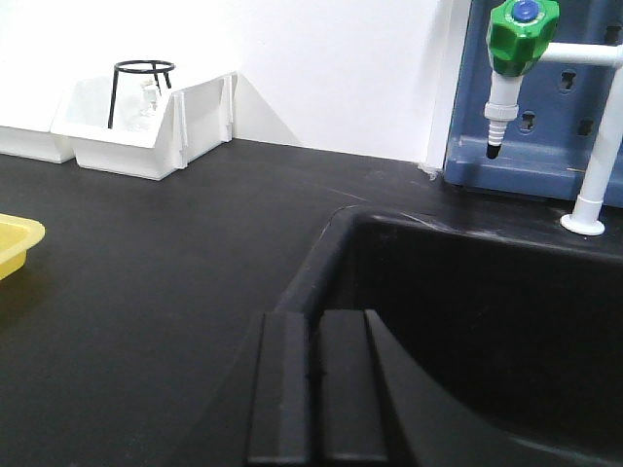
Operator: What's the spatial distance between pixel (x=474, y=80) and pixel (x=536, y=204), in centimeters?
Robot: My estimate is 18.5 centimeters.
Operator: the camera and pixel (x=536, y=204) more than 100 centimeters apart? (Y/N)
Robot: N.
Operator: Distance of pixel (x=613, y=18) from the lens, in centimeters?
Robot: The depth is 58.3 centimeters.
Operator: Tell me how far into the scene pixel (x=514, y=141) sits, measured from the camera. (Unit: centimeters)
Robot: 65.3 centimeters.
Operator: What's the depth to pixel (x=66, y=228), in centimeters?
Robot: The depth is 51.3 centimeters.
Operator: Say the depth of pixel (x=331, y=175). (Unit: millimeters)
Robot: Its depth is about 667 millimeters.
